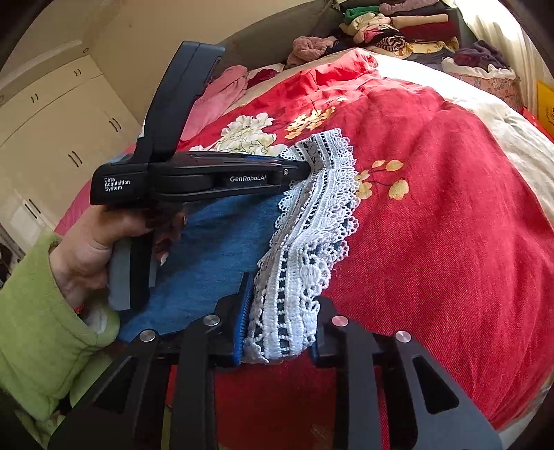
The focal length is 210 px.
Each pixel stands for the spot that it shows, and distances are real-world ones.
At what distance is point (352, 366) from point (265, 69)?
1930mm

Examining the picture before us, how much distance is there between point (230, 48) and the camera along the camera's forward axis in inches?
59.10

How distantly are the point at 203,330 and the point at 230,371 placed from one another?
0.223 ft

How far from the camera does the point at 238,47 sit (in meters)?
1.48

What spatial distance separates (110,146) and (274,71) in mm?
2165

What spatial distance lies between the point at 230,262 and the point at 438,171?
17.4 cm

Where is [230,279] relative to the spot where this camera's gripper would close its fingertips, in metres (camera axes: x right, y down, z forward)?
(-0.034, 0.002, 0.024)

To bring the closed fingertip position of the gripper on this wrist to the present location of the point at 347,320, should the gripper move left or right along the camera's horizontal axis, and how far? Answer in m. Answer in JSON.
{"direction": "right", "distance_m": 0.028}

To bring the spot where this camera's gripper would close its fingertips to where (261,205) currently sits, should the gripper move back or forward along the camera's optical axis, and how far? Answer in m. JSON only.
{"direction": "forward", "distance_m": 0.057}

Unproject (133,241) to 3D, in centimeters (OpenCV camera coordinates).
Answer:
(-10.5, 1.0, 13.2)

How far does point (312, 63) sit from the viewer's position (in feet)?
3.65

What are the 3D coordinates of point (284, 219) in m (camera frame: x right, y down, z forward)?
(0.007, -0.006, 0.152)

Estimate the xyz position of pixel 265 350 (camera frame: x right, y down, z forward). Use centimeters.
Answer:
(-0.4, 4.7, 7.2)

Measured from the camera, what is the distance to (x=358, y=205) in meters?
0.14

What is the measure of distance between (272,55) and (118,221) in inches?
82.10

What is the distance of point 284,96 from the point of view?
17.57 inches

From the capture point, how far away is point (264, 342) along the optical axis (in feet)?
0.24

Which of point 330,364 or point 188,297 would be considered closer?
point 330,364

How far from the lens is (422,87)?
0.21 metres

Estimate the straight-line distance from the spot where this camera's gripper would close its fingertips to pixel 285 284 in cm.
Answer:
4.4

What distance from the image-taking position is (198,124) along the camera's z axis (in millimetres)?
840

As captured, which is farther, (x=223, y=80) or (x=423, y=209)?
(x=223, y=80)

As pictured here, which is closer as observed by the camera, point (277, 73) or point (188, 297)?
point (188, 297)

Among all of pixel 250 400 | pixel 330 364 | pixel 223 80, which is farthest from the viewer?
pixel 223 80

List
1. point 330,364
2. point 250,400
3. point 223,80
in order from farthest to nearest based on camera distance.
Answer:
1. point 223,80
2. point 250,400
3. point 330,364

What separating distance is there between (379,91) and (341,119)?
0.09 metres

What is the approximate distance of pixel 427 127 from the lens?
0.15 meters
